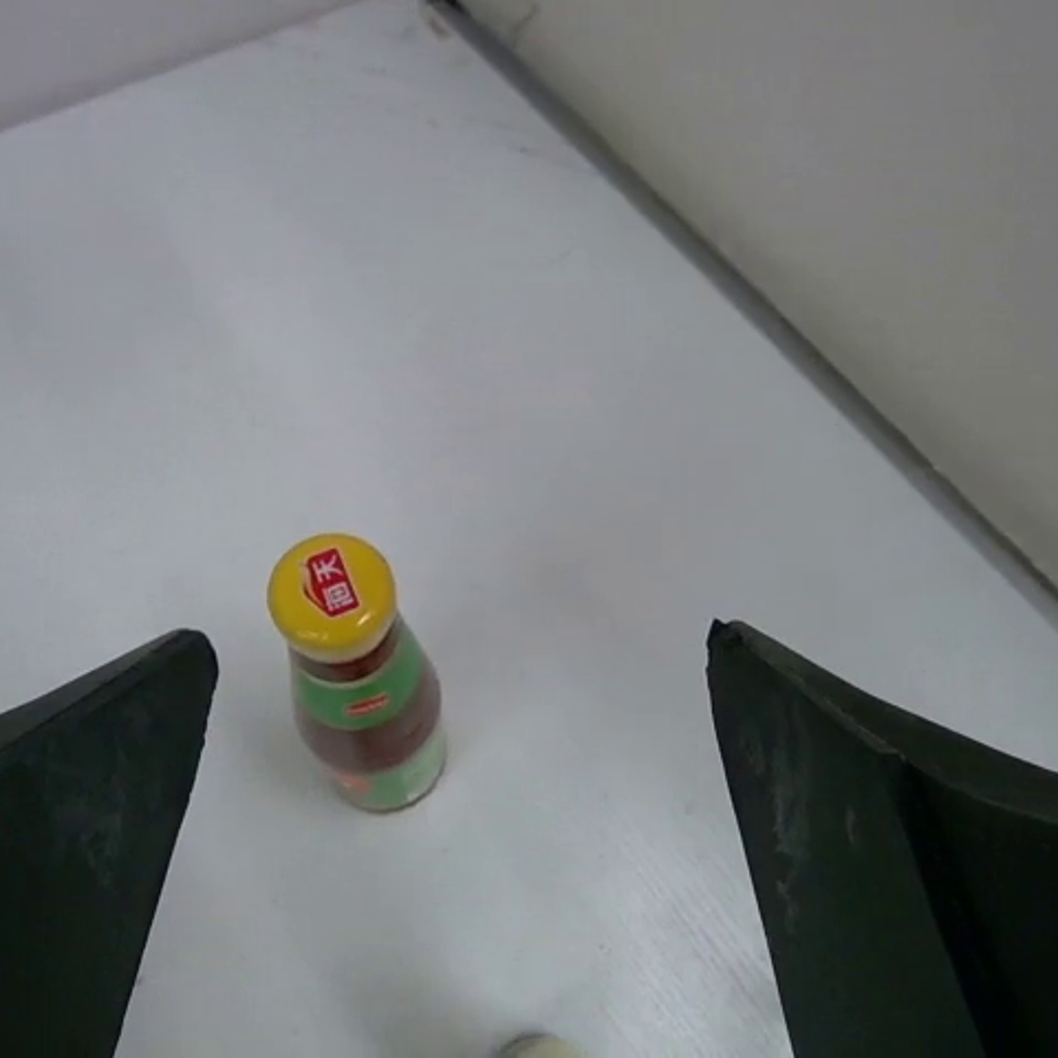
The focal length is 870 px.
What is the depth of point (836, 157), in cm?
43.4
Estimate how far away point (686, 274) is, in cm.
52.2
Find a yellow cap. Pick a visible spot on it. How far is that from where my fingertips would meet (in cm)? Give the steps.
Where the fingertips would meet: pixel (458, 648), depth ≈ 14.9 cm
Yellow cap: pixel (331, 585), depth ≈ 22.5 cm
Forward = object depth − fingertip depth = 22.5 − 14.9 = 7.6 cm
Right of the fingertips ≈ -3.5 cm
Down from the fingertips ≈ -0.6 cm
Straight-line distance = √(forward² + right² + down²) = √(7.6² + (-3.5)² + (-0.6)²) = 8.4 cm
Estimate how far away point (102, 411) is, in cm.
46.8
